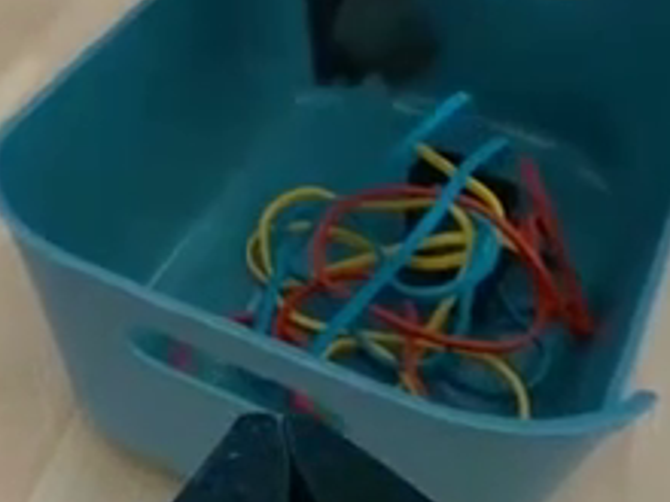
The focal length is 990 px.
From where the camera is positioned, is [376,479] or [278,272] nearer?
[376,479]

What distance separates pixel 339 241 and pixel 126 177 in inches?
2.82

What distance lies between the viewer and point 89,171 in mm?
247

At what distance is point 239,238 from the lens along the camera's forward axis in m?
0.307

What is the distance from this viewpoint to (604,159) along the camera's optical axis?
343 mm

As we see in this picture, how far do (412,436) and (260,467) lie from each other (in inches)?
3.64

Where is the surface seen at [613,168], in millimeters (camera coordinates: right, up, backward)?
(87, 26, -339)

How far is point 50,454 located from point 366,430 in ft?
0.339

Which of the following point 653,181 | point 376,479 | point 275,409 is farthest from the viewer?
point 653,181

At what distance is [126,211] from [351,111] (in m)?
0.114

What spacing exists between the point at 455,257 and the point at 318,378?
0.343ft

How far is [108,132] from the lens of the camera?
251 millimetres

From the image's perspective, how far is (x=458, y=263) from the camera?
10.74 inches

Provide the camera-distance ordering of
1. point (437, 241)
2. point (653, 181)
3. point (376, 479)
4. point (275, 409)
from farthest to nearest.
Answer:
point (653, 181)
point (437, 241)
point (275, 409)
point (376, 479)

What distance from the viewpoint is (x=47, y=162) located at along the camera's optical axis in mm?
227

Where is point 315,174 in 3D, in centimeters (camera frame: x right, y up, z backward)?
(-0.8, 2.5, -33.3)

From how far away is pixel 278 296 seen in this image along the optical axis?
289 millimetres

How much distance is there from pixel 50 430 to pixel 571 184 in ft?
0.620

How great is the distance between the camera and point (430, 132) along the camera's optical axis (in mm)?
337

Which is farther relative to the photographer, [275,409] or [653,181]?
[653,181]

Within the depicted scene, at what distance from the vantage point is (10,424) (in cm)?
25.2

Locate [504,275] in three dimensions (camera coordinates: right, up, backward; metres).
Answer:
(0.045, -0.007, -0.288)
